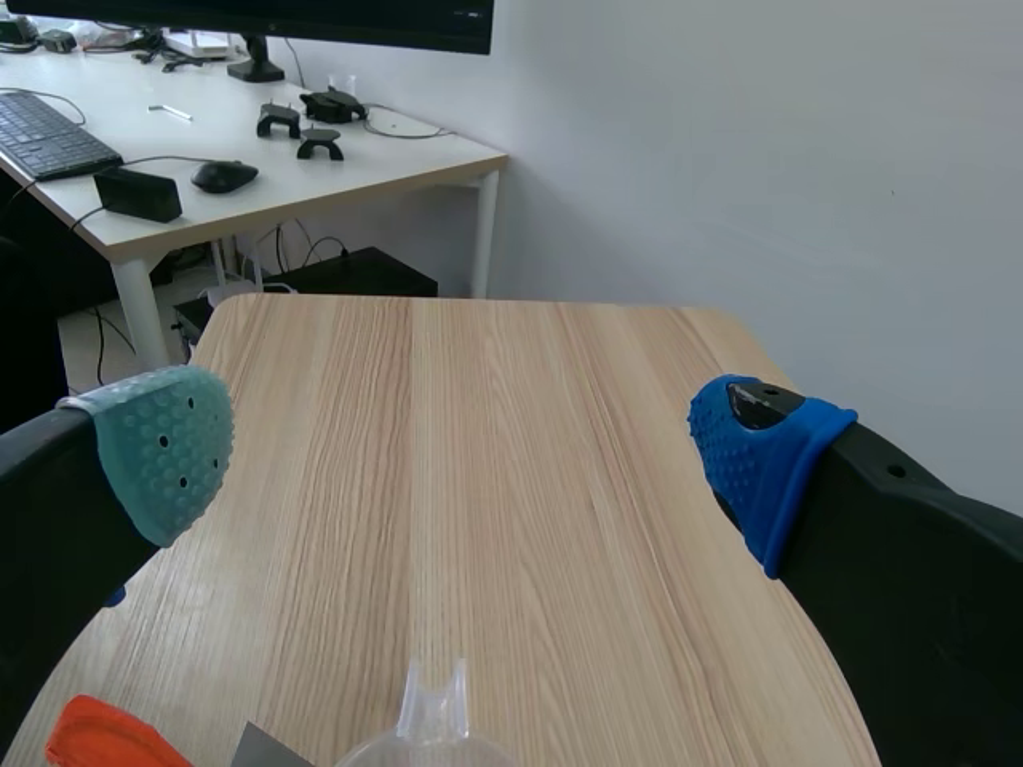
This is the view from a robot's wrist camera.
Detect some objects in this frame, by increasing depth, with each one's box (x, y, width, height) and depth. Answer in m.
1. black box: [93, 168, 89, 56]; 0.788 m
2. black computer mouse: [192, 161, 67, 32]; 0.885 m
3. black keyboard: [0, 93, 123, 88]; 0.935 m
4. black plastic bracket: [297, 128, 47, 33]; 1.040 m
5. black plastic bracket: [256, 104, 46, 35]; 1.116 m
6. white desk: [0, 51, 507, 318]; 1.159 m
7. black box: [174, 248, 264, 99]; 1.315 m

